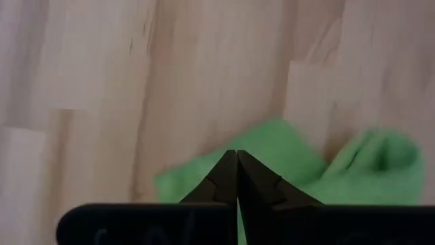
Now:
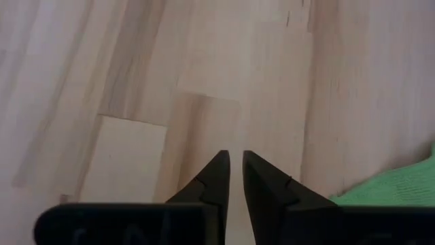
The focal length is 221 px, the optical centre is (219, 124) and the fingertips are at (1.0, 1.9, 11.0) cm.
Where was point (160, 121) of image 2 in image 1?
[41, 129]
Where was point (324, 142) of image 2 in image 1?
[152, 141]
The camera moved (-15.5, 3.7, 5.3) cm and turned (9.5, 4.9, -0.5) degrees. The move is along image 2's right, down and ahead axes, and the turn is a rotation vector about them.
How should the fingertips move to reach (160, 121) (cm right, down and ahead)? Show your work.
Same point in image 1: (41, 129)
Lens distortion: small
Without the rotation = (41, 129) rotated by (-9.5, -4.9, 0.5) degrees = (4, 166)
Shift in x = 4 - 160 = -156 px
Pixels from centre = 4 - 219 = -215 px
Depth = (focal length × move right - pixels from centre × move ahead) / shift = (221 × (-15.5) - (-215) × 5.3) / (-156) = (-3425.5 - (-1139.5)) / (-156) = -2286 / (-156) = 14.7 cm
Right of the camera = (x - centre x) × depth / focal length = (160 - 219) × 14.7 / 221 = -3.9 cm
Down from the camera = (y - centre y) × depth / focal length = (121 - 124) × 14.7 / 221 = -0.2 cm
From the fingertips = (right, down, depth) - fingertips = (-3.9, -0.2, 14.7) - (1.0, 1.9, 11.0) = (-4.9, -2.1, 3.7) cm
Would closing now pinch that exact spot? no
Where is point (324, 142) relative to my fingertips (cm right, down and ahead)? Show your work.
Same point in image 1: (152, 141)
Lens distortion: small
Without the rotation = (152, 141) rotated by (-9.5, -4.9, 0.5) degrees = (128, 179)
Shift in x = 128 - 324 = -196 px
Pixels from centre = 128 - 219 = -91 px
Depth = (focal length × move right - pixels from centre × move ahead) / shift = (221 × (-15.5) - (-91) × 5.3) / (-196) = (-3425.5 - (-482.3)) / (-196) = -2943.2 / (-196) = 15.0 cm
Right of the camera = (x - centre x) × depth / focal length = (324 - 219) × 15.0 / 221 = 7.1 cm
Down from the camera = (y - centre y) × depth / focal length = (142 - 124) × 15.0 / 221 = 1.2 cm
From the fingertips = (right, down, depth) - fingertips = (7.1, 1.2, 15.0) - (1.0, 1.9, 11.0) = (6.1, -0.7, 4.0) cm
Would closing now pinch that exact spot? no
